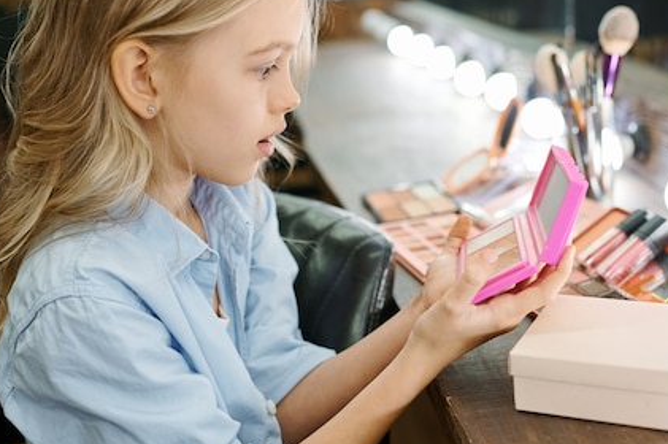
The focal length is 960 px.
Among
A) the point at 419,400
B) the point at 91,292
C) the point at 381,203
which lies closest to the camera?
the point at 91,292

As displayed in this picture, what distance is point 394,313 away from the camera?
1.21 m

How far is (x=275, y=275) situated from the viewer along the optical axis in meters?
1.17

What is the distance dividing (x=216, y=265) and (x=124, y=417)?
0.82 ft

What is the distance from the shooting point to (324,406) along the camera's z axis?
1102 millimetres

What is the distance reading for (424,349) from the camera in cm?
91

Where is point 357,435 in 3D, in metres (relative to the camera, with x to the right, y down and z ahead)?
(0.02, 0.20, 0.92)

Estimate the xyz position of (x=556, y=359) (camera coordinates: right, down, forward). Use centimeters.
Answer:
(19, 12, 82)

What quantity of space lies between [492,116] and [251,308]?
1.19 m

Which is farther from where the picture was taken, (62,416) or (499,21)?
(499,21)

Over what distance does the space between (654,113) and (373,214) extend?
0.50 metres

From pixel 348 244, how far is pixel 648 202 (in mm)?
549

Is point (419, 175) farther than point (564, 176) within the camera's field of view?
Yes

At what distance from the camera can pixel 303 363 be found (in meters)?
1.13

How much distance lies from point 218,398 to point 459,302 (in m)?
0.27

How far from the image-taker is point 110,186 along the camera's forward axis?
3.09 ft

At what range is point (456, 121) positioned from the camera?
2176 millimetres

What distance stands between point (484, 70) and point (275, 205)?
134cm

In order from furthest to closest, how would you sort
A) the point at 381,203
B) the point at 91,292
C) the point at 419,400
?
1. the point at 419,400
2. the point at 381,203
3. the point at 91,292

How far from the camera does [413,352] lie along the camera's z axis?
914mm

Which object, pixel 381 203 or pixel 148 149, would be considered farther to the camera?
pixel 381 203

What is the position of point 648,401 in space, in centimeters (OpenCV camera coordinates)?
(26, 15, 80)

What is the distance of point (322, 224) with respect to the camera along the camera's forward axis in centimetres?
123
